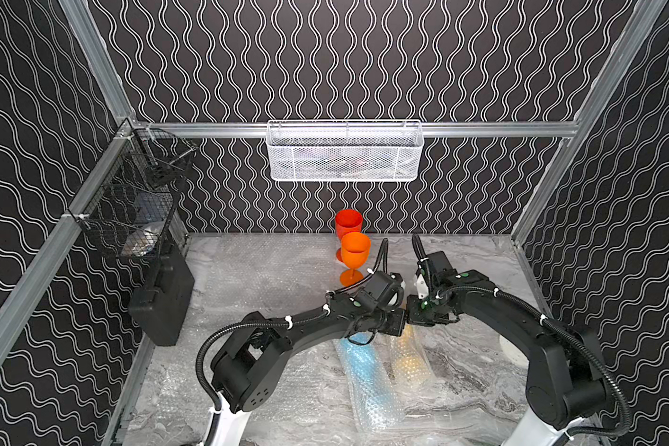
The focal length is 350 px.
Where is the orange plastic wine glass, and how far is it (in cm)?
(355, 245), 102.7 cm
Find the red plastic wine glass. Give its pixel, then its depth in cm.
(347, 220), 107.4 cm
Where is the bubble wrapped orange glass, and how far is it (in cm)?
(314, 398), 87.8 cm
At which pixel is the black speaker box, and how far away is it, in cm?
(160, 307), 83.0 cm
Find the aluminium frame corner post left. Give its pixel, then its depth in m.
(109, 77), 0.830 m
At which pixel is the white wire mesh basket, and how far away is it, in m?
(316, 150), 0.610 m
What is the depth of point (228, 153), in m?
1.031
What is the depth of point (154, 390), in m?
0.888
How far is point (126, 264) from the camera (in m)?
0.948
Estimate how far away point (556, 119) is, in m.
0.944
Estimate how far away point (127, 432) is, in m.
0.835
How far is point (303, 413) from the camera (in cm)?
85.5
